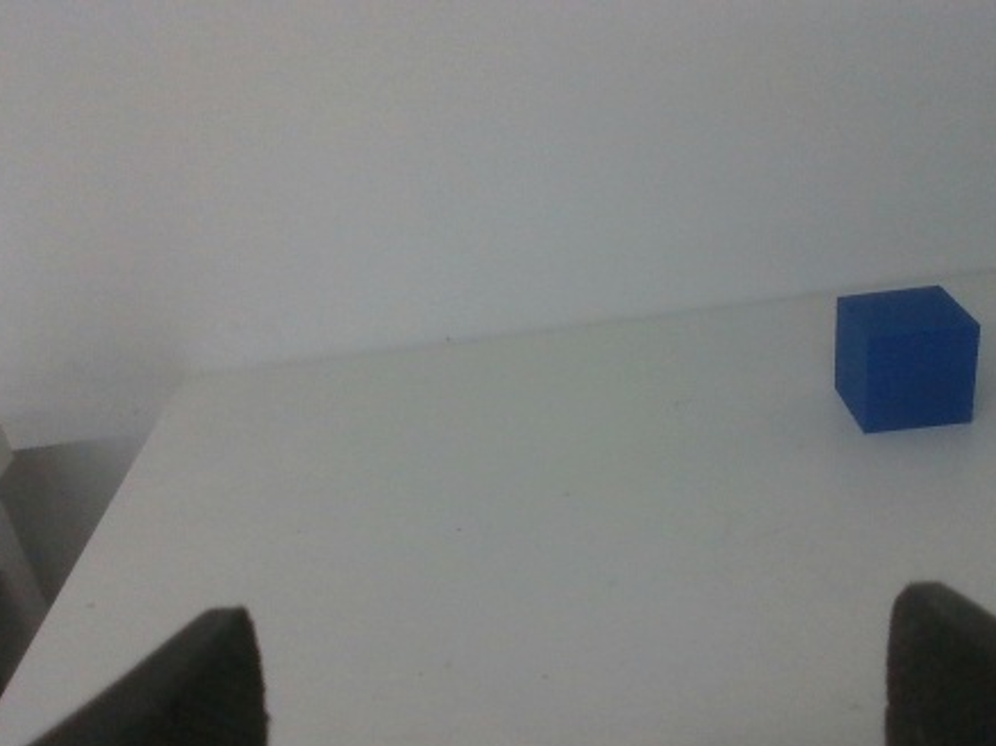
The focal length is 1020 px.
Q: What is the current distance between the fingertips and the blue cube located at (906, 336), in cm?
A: 38.8 cm.
